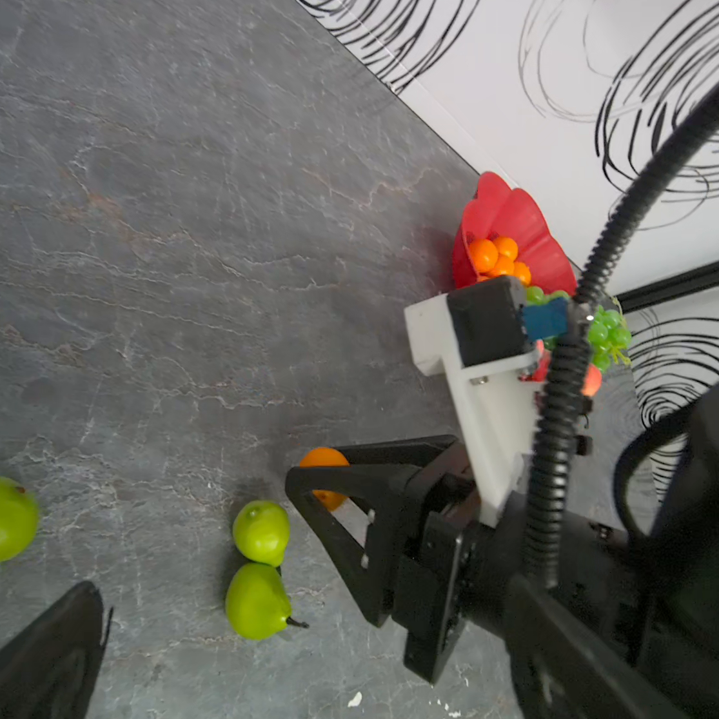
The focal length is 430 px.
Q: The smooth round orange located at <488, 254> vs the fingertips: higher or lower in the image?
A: The smooth round orange located at <488, 254> is higher in the image.
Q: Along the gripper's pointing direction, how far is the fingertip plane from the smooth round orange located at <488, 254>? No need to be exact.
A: Approx. 0.39 m.
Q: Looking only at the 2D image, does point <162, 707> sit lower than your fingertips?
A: Yes.
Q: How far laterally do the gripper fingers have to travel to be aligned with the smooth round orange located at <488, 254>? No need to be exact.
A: About 0.20 m to the right, I think.
